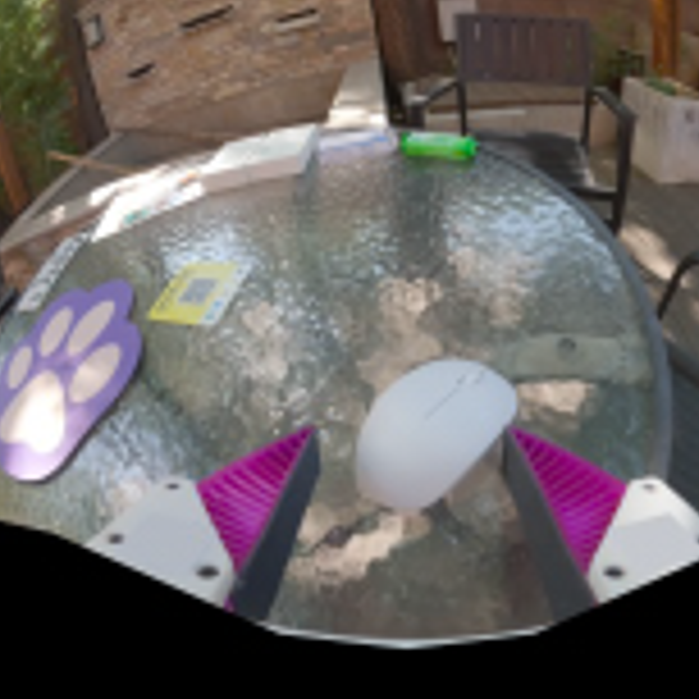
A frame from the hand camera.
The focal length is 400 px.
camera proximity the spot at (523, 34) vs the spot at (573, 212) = The spot at (573, 212)
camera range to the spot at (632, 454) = 17.9 centimeters
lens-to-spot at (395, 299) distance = 29.9 centimeters
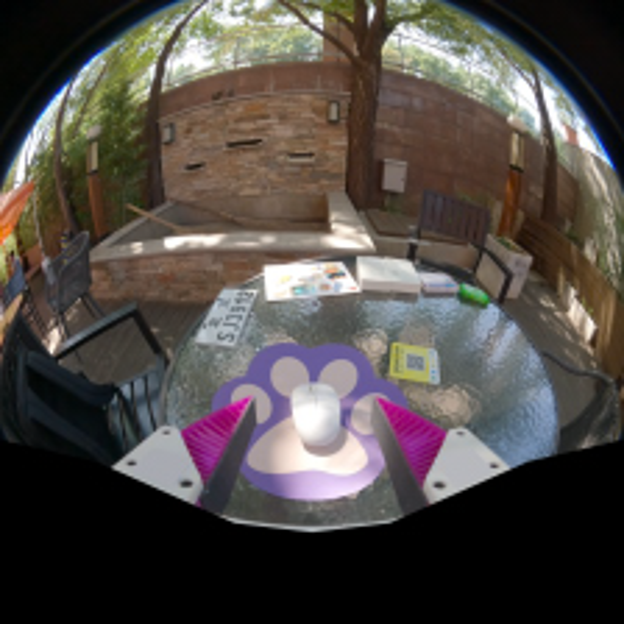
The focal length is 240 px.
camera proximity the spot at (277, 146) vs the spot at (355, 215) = The spot at (355, 215)
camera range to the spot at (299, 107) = 219.1 centimeters
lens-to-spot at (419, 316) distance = 49.4 centimeters
